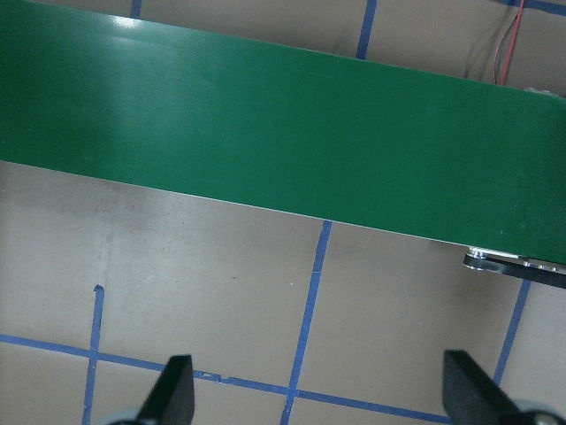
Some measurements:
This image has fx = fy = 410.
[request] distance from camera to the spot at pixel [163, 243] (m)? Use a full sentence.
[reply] The distance between the lens and the spot at pixel [163, 243] is 0.473 meters.
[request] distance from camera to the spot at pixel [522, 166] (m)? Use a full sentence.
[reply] The distance between the lens and the spot at pixel [522, 166] is 0.375 meters.
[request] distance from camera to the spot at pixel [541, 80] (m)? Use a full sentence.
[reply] The distance between the lens and the spot at pixel [541, 80] is 0.430 meters.
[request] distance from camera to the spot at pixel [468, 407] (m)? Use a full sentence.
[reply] The distance between the lens and the spot at pixel [468, 407] is 0.124 meters.
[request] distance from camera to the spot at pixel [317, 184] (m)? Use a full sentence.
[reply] The distance between the lens and the spot at pixel [317, 184] is 0.385 meters.
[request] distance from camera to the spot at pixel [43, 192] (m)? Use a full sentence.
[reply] The distance between the lens and the spot at pixel [43, 192] is 0.467 meters.
